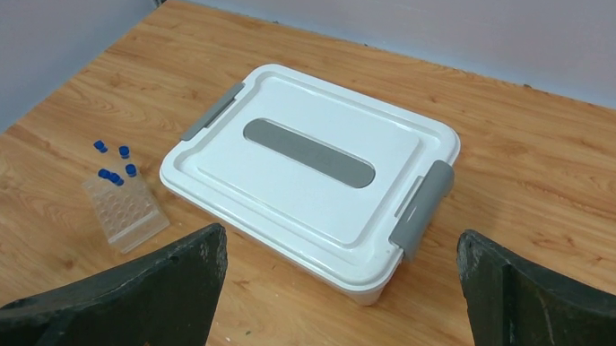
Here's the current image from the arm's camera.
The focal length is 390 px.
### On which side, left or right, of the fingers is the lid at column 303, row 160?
Hmm, left.

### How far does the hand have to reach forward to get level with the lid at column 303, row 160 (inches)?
8.1 in in the pointing direction.

